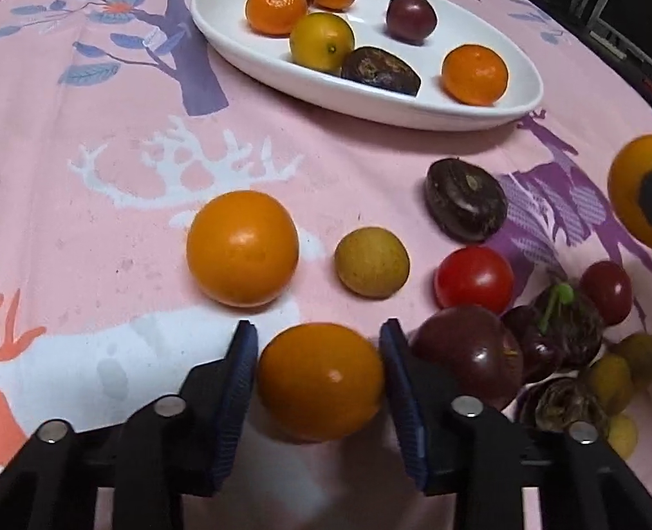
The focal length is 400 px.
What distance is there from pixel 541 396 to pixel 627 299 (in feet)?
0.255

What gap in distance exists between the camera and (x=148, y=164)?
0.160 m

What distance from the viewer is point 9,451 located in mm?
84

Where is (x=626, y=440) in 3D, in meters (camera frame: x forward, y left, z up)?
(0.111, -0.118, -0.071)

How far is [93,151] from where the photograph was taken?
157 mm

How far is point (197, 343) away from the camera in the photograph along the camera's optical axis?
0.124m

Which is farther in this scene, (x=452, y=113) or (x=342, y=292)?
(x=452, y=113)

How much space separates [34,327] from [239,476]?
0.279 ft

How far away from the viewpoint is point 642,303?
0.582 feet

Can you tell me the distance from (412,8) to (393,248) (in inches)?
8.84

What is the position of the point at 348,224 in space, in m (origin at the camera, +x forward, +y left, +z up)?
(0.163, -0.009, 0.017)

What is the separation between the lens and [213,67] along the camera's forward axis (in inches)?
8.25

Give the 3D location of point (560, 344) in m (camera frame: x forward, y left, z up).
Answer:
(0.129, -0.088, -0.031)

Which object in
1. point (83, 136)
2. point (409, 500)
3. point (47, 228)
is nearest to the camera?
point (409, 500)

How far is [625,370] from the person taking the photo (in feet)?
0.412

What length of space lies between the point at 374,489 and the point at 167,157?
15.7 centimetres

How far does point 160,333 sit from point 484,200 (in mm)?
142

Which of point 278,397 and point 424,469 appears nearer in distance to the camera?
point 424,469

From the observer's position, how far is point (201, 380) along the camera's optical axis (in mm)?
91

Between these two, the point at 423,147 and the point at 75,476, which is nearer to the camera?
the point at 75,476

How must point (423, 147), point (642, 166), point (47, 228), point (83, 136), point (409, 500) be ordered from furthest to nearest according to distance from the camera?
point (423, 147) → point (83, 136) → point (47, 228) → point (409, 500) → point (642, 166)

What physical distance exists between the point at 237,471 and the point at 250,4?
0.864 feet

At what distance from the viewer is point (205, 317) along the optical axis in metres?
0.130
